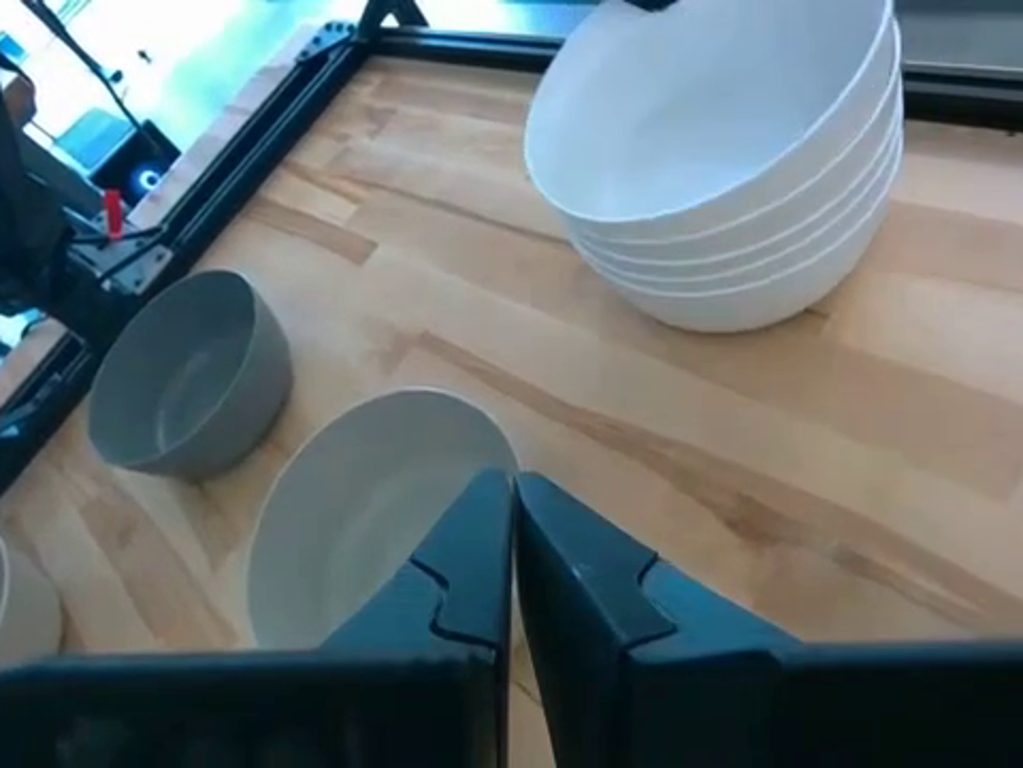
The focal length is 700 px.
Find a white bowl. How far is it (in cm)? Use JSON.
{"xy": [706, 97], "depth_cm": 37.6}
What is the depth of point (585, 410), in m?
0.381
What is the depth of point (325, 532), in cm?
39.2
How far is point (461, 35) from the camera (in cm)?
61.6
